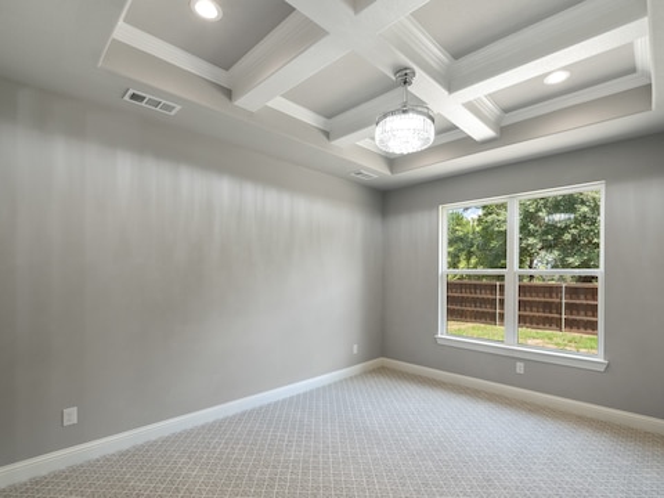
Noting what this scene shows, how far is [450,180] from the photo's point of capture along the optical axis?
4.59 m

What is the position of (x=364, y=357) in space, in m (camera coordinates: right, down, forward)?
(0.42, 1.46, 4.83)

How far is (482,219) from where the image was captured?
4.44 meters

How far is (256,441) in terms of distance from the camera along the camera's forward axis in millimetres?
2789

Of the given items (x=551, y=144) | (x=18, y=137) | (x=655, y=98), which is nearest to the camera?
(x=18, y=137)

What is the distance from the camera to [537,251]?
4021mm

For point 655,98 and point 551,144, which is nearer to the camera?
point 655,98

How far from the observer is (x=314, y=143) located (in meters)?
3.46

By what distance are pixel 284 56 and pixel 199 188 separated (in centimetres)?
143

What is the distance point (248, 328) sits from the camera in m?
3.48

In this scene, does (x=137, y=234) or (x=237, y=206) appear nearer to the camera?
(x=137, y=234)

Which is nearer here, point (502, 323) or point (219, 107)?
point (219, 107)

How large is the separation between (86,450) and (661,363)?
4621 millimetres

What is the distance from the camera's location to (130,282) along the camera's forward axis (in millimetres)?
2646

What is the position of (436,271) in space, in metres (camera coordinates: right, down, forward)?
(1.32, 0.29, 4.64)

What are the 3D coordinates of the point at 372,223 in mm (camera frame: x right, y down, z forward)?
(563, -365, 5079)

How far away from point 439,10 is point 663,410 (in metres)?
3.67

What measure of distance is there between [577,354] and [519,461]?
1.53 meters

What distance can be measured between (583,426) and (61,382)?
4.20m

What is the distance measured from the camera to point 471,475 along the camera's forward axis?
8.05 ft

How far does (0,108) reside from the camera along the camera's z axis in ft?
6.90

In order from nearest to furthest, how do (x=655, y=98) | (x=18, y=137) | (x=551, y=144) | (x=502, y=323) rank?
(x=18, y=137)
(x=655, y=98)
(x=551, y=144)
(x=502, y=323)

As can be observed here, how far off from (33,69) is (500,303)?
4692 millimetres
